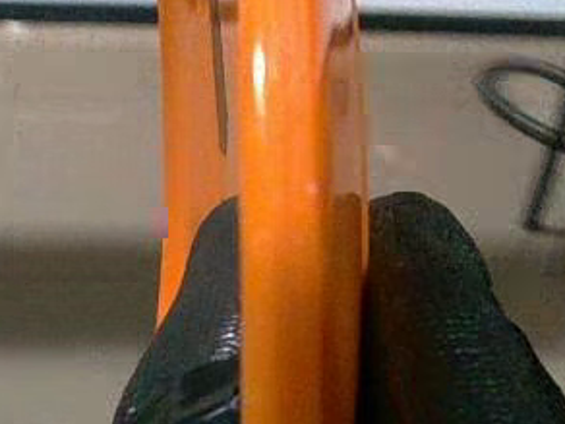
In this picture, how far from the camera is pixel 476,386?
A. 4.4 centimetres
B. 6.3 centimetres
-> B. 6.3 centimetres
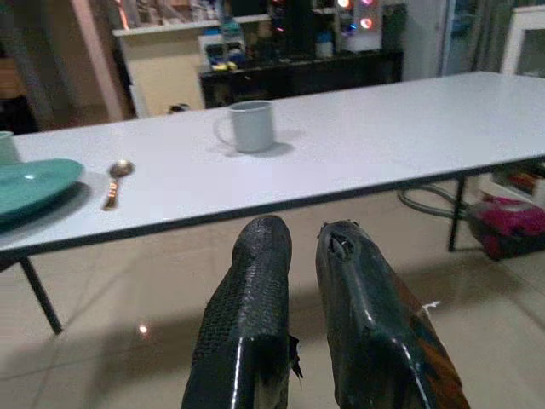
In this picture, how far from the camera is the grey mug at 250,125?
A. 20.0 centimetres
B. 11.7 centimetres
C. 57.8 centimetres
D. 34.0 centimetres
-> C. 57.8 centimetres
